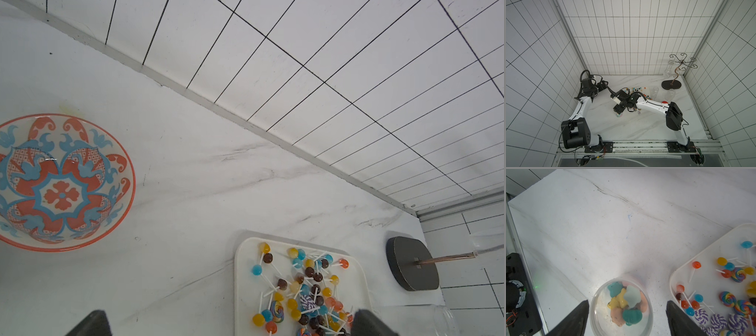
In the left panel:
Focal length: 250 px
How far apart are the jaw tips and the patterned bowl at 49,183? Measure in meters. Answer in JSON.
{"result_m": 0.230}
